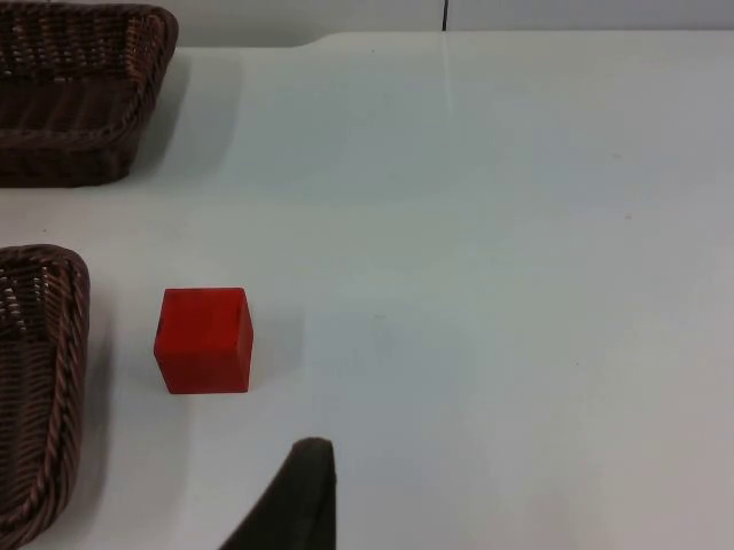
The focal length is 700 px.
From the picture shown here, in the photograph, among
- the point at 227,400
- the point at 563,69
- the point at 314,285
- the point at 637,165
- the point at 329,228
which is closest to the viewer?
the point at 227,400

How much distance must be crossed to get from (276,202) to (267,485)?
241mm

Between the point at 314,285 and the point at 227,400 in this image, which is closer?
the point at 227,400

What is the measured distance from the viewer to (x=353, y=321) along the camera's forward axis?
0.48 m

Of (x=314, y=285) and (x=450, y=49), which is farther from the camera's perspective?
(x=450, y=49)

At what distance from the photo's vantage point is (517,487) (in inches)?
15.71

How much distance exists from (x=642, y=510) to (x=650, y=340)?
0.398ft

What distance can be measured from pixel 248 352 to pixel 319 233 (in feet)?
0.43

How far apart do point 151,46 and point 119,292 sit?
230 mm

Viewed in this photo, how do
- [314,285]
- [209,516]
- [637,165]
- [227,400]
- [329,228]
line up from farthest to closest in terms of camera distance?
1. [637,165]
2. [329,228]
3. [314,285]
4. [227,400]
5. [209,516]

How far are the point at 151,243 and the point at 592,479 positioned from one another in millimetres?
349

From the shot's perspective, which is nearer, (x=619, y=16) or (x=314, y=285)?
(x=314, y=285)

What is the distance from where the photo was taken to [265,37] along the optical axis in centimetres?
72.6

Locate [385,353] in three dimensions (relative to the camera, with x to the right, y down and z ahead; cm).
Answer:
(1.3, 3.9, 46.1)

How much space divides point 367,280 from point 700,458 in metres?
0.24

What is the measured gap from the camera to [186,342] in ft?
1.32

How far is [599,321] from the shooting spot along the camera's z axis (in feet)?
1.56

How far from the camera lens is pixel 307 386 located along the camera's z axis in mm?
444

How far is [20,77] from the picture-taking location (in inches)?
25.44

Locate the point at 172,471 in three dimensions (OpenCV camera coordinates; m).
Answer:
(-0.112, 0.103, 0.409)

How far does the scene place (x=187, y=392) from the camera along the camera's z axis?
440 millimetres

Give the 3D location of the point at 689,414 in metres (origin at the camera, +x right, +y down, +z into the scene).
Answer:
(0.197, 0.073, 0.429)

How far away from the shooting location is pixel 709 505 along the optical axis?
39.1cm
